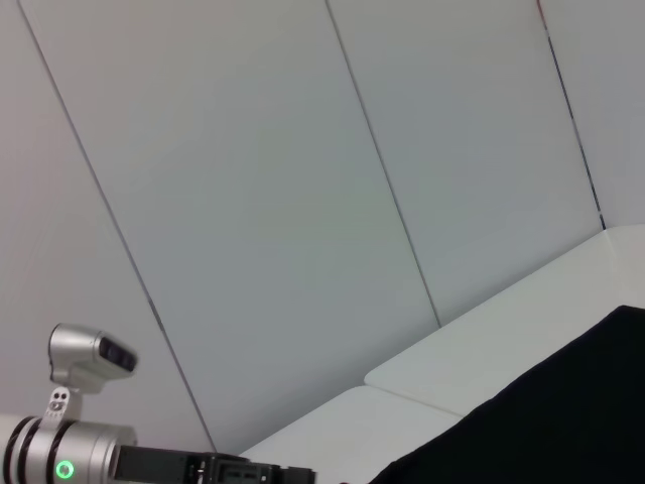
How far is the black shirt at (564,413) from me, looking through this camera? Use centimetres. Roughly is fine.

Depth: 59 centimetres.

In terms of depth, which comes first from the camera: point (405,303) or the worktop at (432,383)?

That would be the worktop at (432,383).

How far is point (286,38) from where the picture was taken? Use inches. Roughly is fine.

Looks like 33 inches.

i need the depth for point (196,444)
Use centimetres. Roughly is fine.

Somewhere near 82 centimetres.

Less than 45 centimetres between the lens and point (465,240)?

no

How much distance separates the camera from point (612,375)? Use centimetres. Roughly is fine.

62 centimetres from the camera.

